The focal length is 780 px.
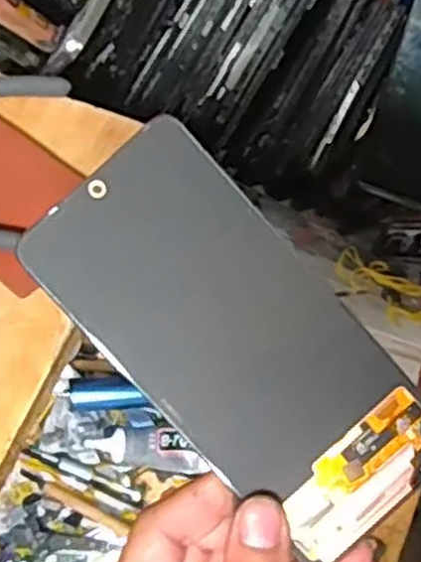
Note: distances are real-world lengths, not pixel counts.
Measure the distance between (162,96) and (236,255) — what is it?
0.916ft

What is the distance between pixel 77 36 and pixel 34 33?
4.1 centimetres

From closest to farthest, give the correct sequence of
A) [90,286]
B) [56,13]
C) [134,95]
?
[90,286], [56,13], [134,95]

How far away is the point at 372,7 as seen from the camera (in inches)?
21.08

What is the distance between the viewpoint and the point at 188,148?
0.887 ft

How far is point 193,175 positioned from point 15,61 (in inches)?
9.67

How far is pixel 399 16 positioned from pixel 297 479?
0.385m

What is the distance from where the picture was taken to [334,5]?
513 millimetres

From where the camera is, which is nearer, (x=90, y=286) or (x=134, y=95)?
(x=90, y=286)

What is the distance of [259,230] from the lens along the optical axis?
10.74 inches

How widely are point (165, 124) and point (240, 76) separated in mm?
268

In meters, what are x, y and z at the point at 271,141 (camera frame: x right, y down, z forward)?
(0.039, -0.090, 0.498)

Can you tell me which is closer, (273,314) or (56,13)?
(273,314)

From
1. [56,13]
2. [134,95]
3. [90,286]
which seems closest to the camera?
[90,286]

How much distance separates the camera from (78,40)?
17.44 inches

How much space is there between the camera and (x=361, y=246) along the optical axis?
535 mm

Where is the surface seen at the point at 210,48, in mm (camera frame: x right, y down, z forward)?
(0, -159, 533)

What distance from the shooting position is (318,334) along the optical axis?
27.5cm

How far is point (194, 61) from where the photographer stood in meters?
0.531

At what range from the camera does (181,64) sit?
53.2cm

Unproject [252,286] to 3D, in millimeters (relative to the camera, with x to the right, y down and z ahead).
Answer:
(15, 2, 275)

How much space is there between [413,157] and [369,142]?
0.098 ft
